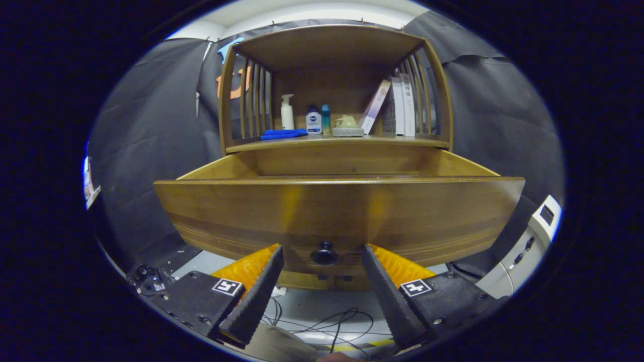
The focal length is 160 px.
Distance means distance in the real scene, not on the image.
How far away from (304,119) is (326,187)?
588 millimetres

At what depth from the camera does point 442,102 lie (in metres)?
0.267

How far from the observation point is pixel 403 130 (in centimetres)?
46.3

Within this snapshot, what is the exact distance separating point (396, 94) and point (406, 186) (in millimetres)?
478

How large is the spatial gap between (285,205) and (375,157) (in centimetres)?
34.7

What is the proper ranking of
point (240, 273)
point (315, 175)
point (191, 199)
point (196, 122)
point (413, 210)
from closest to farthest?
point (240, 273) < point (413, 210) < point (191, 199) < point (315, 175) < point (196, 122)

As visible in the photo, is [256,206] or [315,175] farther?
[315,175]

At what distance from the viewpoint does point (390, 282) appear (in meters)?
0.074

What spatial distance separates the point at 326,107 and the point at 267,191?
549mm

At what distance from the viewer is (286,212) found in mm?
141

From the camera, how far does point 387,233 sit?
5.53 inches

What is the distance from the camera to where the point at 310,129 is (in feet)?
1.973

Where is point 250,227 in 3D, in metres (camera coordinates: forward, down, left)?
(0.154, 0.055, 0.082)

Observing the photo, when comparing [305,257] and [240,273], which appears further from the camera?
[305,257]

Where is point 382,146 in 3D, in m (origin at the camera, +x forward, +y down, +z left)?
(0.406, -0.112, -0.148)

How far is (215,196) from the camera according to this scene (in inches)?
5.65

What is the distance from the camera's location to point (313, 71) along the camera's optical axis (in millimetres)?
523

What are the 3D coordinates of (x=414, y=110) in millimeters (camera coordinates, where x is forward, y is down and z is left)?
(425, -277, -292)

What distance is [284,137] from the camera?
19.70 inches

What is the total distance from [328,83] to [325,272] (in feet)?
2.324

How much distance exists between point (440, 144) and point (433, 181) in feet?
0.875

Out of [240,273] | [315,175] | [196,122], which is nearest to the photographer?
[240,273]
